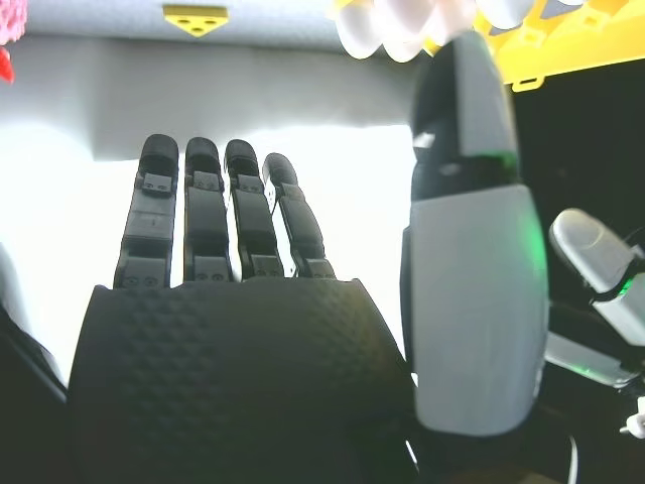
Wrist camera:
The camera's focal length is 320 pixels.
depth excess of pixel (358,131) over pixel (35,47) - 18.9 cm
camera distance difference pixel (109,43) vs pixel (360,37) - 7.2 cm
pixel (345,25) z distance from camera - 22.9 cm
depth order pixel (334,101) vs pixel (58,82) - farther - pixel (334,101)
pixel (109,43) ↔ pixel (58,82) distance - 6.2 cm
